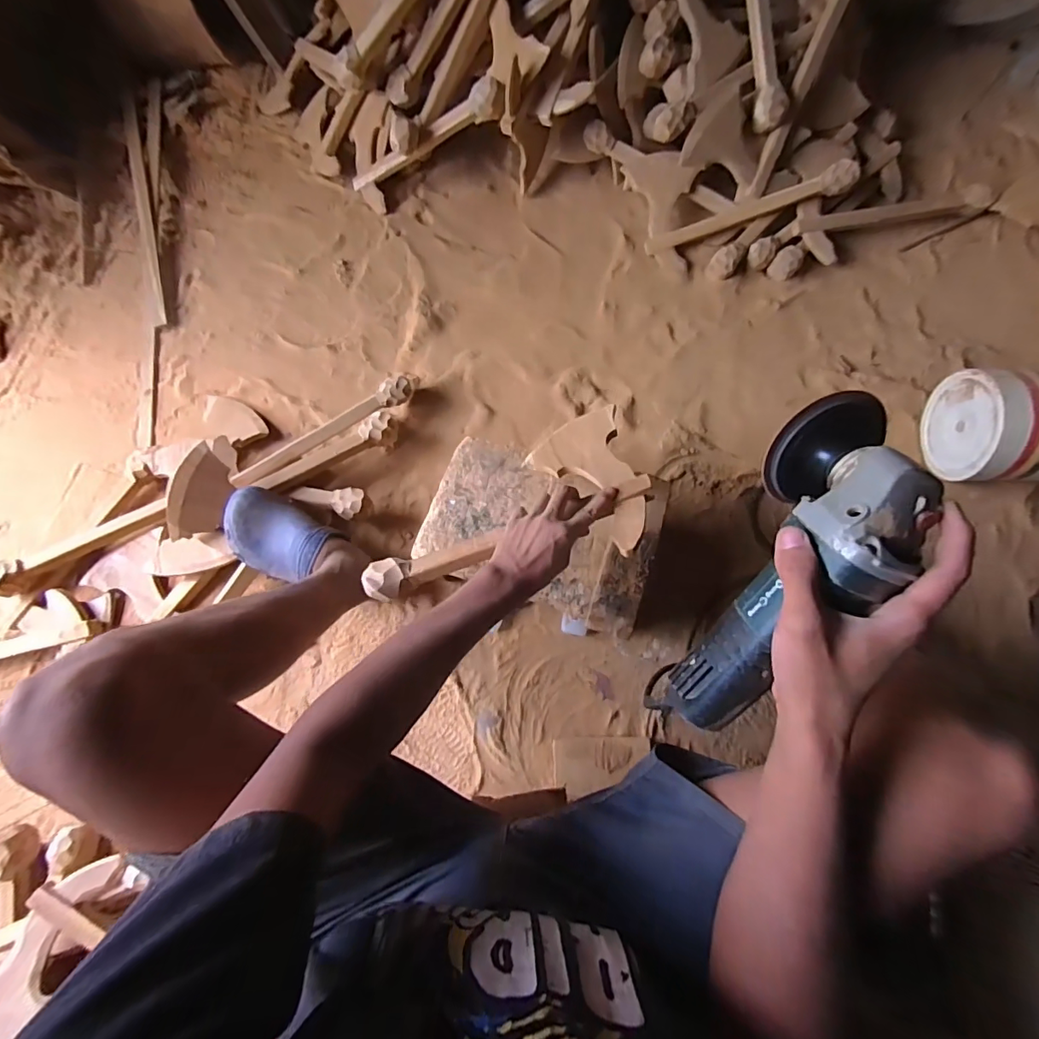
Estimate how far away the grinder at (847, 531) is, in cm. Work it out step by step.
Edges: (875, 397), (707, 731)
True size: about 27.7 cm
Size in pixels = sqrt((875 - 707)^2 + (731 - 397)^2) = 374 px
Focal length: about 490 px
Depth = focal length * true size / size in pixels = 490 * 27.7 / 374 = 36.3 cm
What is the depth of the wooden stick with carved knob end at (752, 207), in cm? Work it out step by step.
Edges: (652, 254), (860, 167)
True size: about 44.4 cm
Size in pixels = sqrt((860 - 652)^2 + (254 - 167)^2) = 225 px
Depth = focal length * true size / size in pixels = 490 * 44.4 / 225 = 96.7 cm
